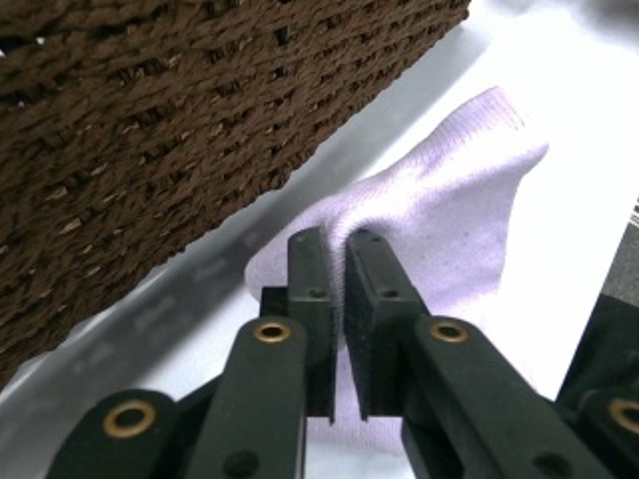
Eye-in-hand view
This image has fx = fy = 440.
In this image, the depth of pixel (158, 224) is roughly 131 millimetres.
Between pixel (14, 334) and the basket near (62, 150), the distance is 55 millimetres.
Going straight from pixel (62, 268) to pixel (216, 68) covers 66 millimetres.
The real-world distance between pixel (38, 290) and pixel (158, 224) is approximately 38 millimetres.
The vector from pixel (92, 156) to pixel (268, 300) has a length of 52 millimetres.
